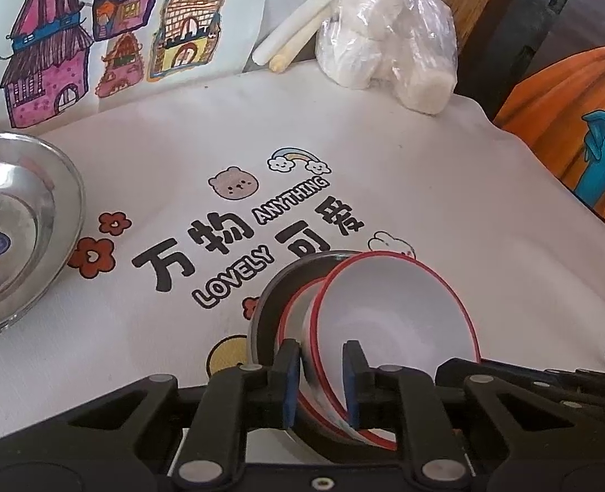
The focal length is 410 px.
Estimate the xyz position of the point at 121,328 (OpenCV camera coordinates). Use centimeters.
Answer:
(-9.9, 4.4, 20.9)

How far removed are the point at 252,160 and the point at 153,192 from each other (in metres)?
0.095

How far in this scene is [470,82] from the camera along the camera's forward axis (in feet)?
2.707

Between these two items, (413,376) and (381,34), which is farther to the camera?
(381,34)

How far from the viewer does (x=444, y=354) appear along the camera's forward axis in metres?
0.187

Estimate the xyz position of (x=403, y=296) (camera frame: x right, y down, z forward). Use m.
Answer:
(0.047, 0.024, 0.190)

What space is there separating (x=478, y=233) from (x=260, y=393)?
1.117 feet

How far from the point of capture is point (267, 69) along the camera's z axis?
1.522 feet

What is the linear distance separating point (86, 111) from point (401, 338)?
309 mm

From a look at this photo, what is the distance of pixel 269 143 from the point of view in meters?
0.368

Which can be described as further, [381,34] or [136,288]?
[381,34]

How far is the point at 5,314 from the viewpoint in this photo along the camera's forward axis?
0.157 metres

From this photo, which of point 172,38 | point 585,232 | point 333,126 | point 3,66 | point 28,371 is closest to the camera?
point 28,371

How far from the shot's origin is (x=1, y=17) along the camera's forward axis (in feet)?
0.619

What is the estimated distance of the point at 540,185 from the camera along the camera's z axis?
1.724ft

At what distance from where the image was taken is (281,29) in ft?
1.465

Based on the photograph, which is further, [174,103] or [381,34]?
[381,34]

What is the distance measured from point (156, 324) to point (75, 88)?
0.702 feet

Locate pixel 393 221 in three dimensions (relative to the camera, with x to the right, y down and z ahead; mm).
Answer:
(78, -21, 351)

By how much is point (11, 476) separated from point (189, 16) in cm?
38.3

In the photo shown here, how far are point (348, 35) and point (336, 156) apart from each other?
18.3 cm

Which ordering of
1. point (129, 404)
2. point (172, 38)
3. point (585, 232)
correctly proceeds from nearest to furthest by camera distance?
point (129, 404) < point (172, 38) < point (585, 232)

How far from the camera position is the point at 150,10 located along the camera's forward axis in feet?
0.967
